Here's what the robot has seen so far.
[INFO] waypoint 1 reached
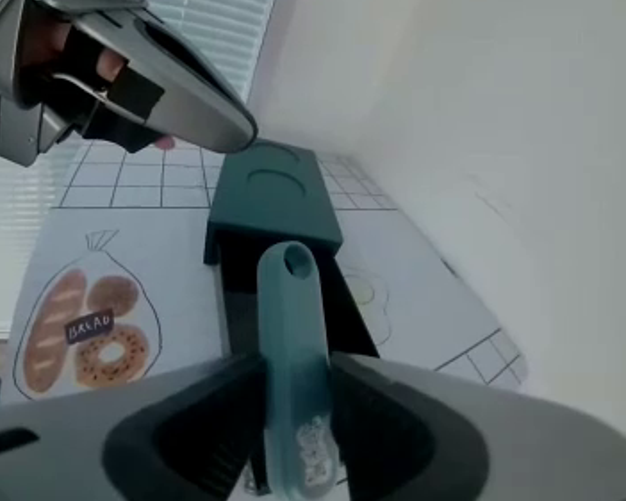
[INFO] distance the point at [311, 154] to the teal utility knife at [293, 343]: 39.3 cm
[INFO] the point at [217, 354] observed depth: 23.4 cm
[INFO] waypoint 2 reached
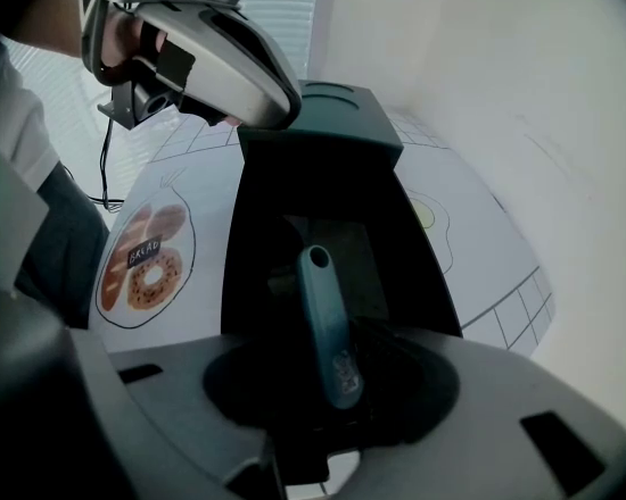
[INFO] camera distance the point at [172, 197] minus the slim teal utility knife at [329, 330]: 7.7 cm
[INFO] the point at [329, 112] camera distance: 15.0 cm
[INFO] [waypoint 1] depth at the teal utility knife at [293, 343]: 11.6 cm
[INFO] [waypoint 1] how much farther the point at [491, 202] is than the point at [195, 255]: 10.2 cm
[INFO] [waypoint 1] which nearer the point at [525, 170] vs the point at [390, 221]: the point at [525, 170]
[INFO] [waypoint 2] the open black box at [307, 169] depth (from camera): 15.3 cm
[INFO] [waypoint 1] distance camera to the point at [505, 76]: 34.1 cm
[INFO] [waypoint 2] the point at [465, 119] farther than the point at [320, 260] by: 11.4 cm
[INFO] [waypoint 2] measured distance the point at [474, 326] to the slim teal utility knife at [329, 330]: 14.6 cm
